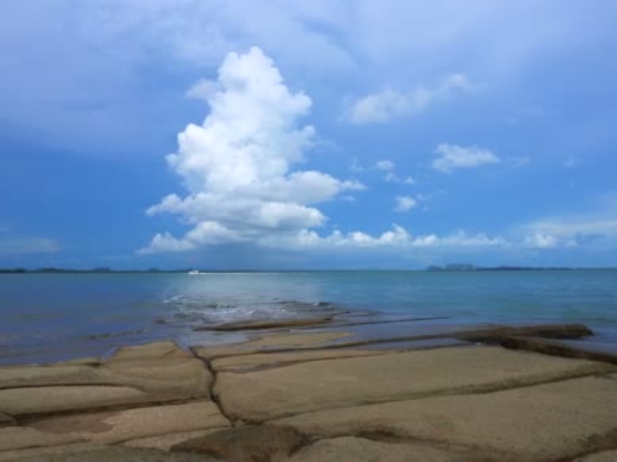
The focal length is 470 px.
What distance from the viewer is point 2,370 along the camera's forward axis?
9.63m

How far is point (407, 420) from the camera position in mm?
5653

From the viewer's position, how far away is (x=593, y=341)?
14270 millimetres

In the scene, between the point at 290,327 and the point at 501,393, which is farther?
the point at 290,327

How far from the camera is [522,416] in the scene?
226 inches

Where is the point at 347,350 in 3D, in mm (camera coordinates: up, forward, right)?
(-3020, 11750, 976)

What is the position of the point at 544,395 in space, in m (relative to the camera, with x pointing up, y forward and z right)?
(-2.42, 6.76, 3.46)

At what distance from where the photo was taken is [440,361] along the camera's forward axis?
31.4 ft

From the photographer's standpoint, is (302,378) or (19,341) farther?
(19,341)

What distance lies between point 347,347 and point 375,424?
703 centimetres

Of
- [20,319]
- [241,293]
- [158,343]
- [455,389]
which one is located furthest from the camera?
[241,293]

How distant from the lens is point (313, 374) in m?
8.44

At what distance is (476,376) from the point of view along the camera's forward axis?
801cm

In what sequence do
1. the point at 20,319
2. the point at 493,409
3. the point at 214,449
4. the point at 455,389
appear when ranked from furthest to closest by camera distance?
the point at 20,319, the point at 455,389, the point at 493,409, the point at 214,449

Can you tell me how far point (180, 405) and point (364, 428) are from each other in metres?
2.78

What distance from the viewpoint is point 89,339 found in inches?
696

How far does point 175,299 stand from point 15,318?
61.4ft

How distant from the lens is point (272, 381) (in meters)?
7.94

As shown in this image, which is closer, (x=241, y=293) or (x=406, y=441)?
(x=406, y=441)

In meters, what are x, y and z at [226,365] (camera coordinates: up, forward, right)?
(-2.82, 9.84, -1.70)

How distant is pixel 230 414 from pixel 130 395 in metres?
2.08

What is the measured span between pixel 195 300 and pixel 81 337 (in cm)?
2471

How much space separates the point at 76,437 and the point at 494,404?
5.28 m
